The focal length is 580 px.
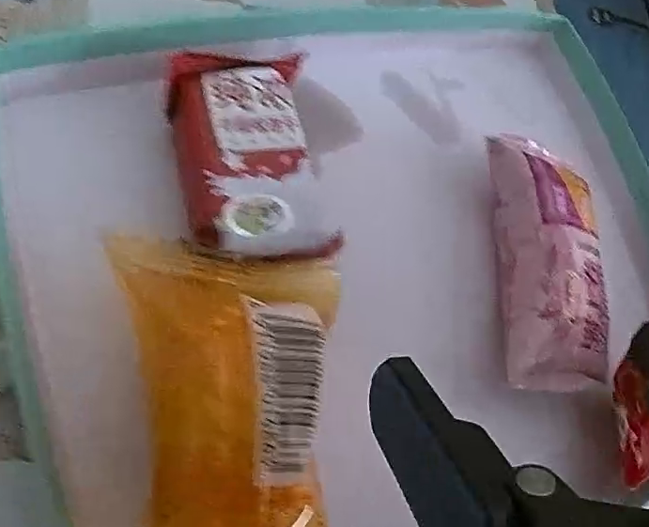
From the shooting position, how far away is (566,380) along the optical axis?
0.209m

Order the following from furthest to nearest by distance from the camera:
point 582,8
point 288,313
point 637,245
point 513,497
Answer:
point 582,8 > point 637,245 > point 288,313 > point 513,497

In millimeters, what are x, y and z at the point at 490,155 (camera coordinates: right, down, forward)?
(71, -43, 233)

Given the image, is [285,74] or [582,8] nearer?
[285,74]

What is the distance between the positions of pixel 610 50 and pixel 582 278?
0.761ft

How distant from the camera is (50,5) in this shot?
197 mm

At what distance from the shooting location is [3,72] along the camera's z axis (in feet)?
0.523

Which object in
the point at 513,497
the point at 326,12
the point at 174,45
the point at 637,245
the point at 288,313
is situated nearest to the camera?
the point at 513,497

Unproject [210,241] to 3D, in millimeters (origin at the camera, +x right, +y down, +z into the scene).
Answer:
(-34, -6, 170)

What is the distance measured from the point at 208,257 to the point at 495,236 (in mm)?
135

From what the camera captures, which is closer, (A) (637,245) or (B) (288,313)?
(B) (288,313)

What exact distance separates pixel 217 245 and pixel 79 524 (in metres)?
0.095

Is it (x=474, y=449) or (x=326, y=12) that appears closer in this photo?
(x=474, y=449)

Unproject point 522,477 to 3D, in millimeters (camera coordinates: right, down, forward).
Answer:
(32, 33, 82)

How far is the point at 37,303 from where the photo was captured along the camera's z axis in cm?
16.3

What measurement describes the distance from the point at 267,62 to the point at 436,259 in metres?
0.100

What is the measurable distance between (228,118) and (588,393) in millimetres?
198

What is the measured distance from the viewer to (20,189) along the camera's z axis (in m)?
0.170

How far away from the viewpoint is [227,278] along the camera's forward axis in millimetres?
167

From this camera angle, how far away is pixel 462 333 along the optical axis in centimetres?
22.3

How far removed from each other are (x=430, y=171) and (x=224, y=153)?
0.101 m

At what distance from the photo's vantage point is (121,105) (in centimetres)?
19.3

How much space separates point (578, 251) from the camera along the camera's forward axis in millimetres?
209
